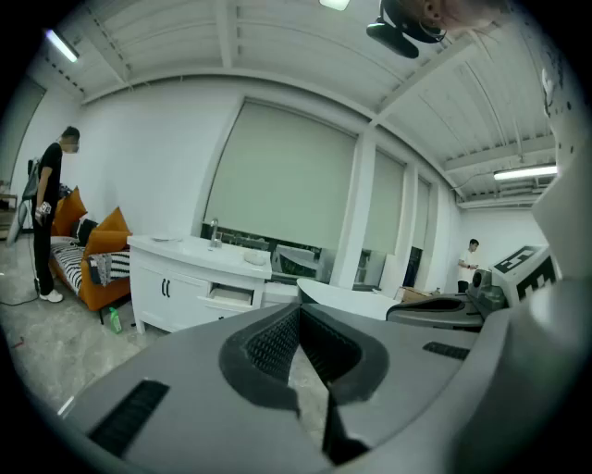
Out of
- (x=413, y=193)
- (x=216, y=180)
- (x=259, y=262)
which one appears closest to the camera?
(x=259, y=262)

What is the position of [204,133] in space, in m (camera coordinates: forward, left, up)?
(1.057, 0.925, 1.015)

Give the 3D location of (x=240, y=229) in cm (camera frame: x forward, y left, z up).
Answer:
(137.5, 58.3, 6.5)

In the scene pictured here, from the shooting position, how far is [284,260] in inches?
86.44

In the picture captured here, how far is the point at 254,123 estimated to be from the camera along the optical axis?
131.8 centimetres

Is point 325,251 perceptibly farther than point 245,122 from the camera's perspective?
Yes

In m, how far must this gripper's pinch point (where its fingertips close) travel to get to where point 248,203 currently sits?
1.421

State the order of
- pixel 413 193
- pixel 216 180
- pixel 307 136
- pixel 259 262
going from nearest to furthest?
1. pixel 259 262
2. pixel 216 180
3. pixel 307 136
4. pixel 413 193

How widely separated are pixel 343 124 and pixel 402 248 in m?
1.929

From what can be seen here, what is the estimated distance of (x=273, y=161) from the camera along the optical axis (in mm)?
1402

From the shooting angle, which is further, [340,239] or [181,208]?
[340,239]

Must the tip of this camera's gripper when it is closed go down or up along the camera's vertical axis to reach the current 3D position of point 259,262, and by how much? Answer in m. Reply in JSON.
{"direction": "down", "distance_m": 0.139}

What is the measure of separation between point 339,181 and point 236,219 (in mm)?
1265

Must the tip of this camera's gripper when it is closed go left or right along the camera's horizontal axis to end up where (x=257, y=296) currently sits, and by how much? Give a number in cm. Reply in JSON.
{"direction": "left", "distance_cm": 26.0}

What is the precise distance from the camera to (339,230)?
1.634 metres

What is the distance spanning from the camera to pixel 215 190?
1.289 metres

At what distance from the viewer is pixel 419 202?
2.009 meters

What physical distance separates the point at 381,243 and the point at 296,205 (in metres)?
1.318

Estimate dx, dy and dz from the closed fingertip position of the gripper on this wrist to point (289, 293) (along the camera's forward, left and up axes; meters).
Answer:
(1.292, 0.098, -0.552)

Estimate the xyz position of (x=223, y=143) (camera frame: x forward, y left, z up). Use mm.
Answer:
(1237, 796, 982)

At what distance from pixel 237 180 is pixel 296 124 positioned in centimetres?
98.4

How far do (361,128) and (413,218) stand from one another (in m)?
1.486

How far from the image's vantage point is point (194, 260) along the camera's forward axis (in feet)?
2.264

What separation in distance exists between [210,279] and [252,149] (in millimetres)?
1339

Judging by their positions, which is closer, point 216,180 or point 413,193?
point 216,180

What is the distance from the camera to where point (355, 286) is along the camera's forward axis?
1908 millimetres

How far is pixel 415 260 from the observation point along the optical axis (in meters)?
2.158
